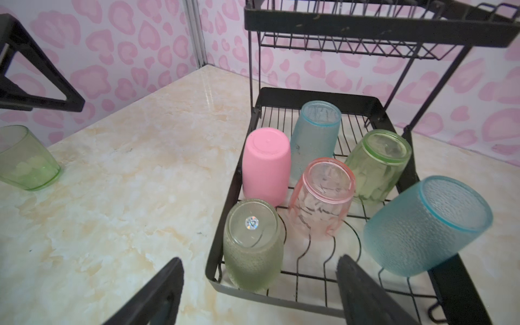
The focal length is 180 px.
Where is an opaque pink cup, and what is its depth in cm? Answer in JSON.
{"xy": [266, 159], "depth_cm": 22.6}
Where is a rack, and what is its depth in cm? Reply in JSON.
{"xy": [410, 29], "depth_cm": 17.5}
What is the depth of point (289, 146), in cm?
23.9
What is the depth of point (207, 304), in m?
0.237
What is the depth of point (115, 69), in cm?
54.3
